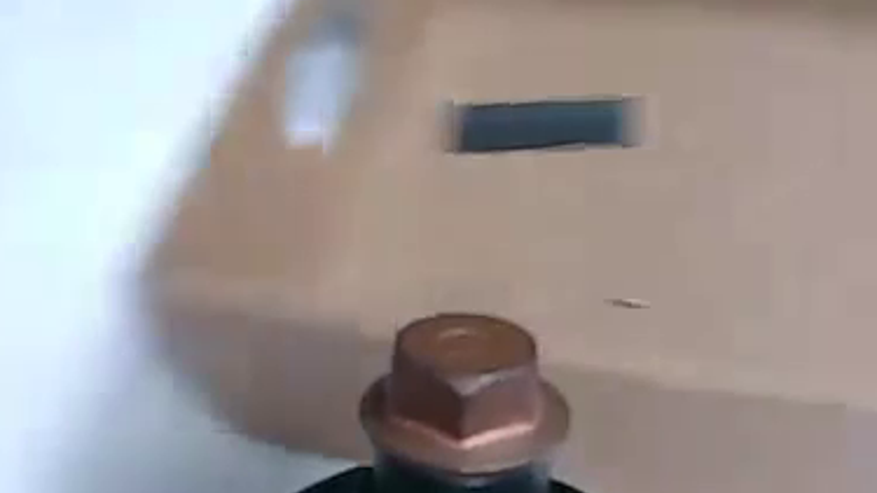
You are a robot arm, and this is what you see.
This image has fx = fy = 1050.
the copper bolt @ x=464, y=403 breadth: 2.3 cm
